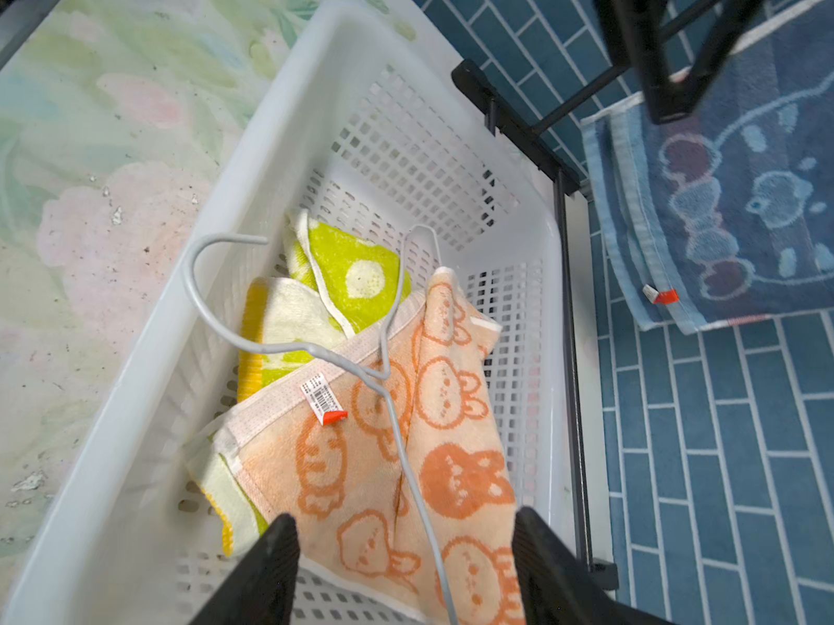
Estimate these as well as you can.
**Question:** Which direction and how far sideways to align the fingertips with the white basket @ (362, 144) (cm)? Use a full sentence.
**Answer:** The TCP must translate sideways to align with the white basket @ (362, 144), by 3.2 cm to the left.

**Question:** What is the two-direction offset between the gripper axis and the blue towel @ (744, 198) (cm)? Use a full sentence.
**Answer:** Aligning the claw with the blue towel @ (744, 198) in the end effector's frame takes 30.9 cm to the right and 4.2 cm up.

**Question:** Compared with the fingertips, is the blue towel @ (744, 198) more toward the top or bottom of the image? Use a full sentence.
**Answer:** The blue towel @ (744, 198) is closer to the top edge than the fingertips.

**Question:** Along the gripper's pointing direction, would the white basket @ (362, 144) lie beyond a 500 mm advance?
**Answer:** no

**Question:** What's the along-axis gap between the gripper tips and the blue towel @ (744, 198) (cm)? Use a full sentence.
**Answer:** The along-axis distance from the fingertips to the blue towel @ (744, 198) works out to 26.9 cm.

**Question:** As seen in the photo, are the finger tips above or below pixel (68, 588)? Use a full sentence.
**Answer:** The finger tips appear above pixel (68, 588) in the photo.

